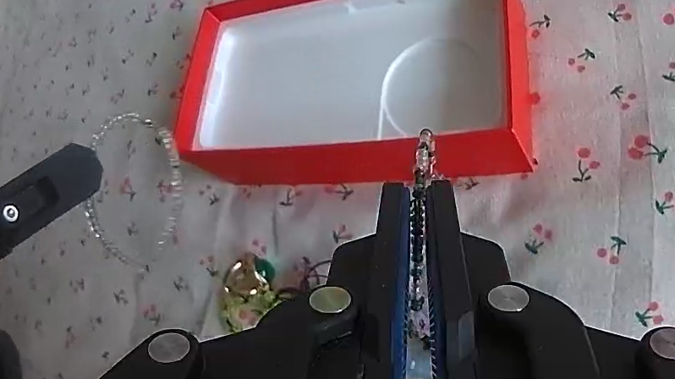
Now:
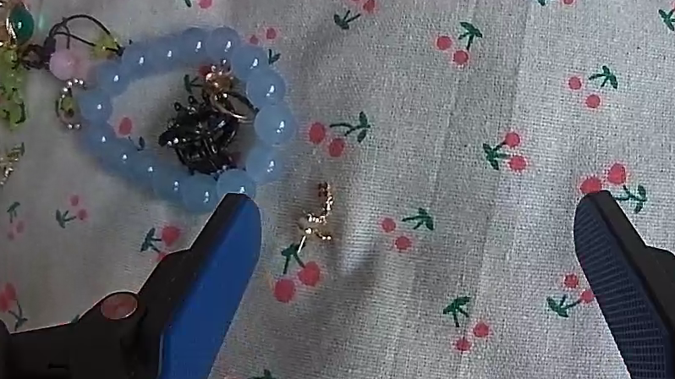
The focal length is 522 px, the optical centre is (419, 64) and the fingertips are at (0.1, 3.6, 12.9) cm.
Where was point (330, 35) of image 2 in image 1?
[525, 259]
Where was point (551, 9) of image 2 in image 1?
[668, 216]
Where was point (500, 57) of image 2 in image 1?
[639, 255]
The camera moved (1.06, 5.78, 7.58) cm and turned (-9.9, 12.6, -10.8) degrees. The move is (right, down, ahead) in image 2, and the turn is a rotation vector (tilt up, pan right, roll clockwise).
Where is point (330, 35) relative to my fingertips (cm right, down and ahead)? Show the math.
Match in image 1: (525, 259)
Lens distortion: too large to triangulate
Depth ≈ 15.4 cm
Right of the camera = (x - centre x) · depth / focal length = (330 - 419) · 15.4 / 522 = -2.6 cm
Down from the camera = (y - centre y) · depth / focal length = (35 - 64) · 15.4 / 522 = -0.9 cm
From the fingertips = (right, down, depth) - fingertips = (-2.6, -0.9, 15.4) - (0.1, 3.6, 12.9) = (-2.7, -4.5, 2.5) cm
Is that point where the fingertips would close? no
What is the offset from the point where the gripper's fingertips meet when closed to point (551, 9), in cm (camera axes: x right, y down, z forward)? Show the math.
Match in image 1: (668, 216)
Lens distortion: too large to triangulate
Depth ≈ 15.1 cm
Right of the camera = (x - centre x) · depth / focal length = (551 - 419) · 15.1 / 522 = 3.8 cm
Down from the camera = (y - centre y) · depth / focal length = (9 - 64) · 15.1 / 522 = -1.6 cm
From the fingertips = (right, down, depth) - fingertips = (3.8, -1.6, 15.1) - (0.1, 3.6, 12.9) = (3.7, -5.2, 2.2) cm
Is that point where the fingertips would close? no
